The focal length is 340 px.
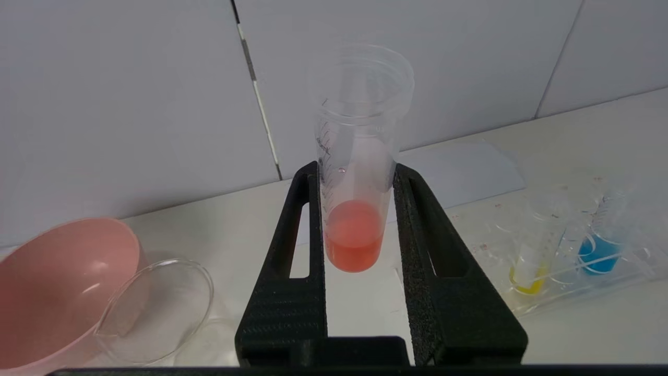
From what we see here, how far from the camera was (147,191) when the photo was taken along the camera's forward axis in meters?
0.432

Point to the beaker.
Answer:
(156, 308)

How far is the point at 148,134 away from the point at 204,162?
71 mm

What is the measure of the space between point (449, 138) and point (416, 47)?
0.544ft

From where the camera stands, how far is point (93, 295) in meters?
0.363

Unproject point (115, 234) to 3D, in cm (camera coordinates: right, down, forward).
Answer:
(-23.1, 5.2, 35.9)

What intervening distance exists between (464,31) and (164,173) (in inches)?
15.67

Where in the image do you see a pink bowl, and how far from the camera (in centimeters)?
[57, 282], 35.7 centimeters

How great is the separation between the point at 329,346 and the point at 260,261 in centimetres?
33.7

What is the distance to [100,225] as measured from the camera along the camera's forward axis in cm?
35.8

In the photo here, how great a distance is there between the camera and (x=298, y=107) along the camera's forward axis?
0.402 m

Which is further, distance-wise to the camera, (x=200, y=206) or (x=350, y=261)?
(x=200, y=206)

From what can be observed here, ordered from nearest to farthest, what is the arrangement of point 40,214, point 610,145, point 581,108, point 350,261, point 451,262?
1. point 451,262
2. point 350,261
3. point 40,214
4. point 610,145
5. point 581,108

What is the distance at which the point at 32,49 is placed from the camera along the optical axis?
29.4cm

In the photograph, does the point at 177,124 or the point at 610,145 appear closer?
the point at 177,124

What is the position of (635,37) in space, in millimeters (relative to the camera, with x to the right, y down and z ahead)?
(414, -201, 454)

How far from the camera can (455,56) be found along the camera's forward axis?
0.407 m

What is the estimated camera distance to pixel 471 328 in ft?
0.218

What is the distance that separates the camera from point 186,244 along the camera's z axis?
41.3cm
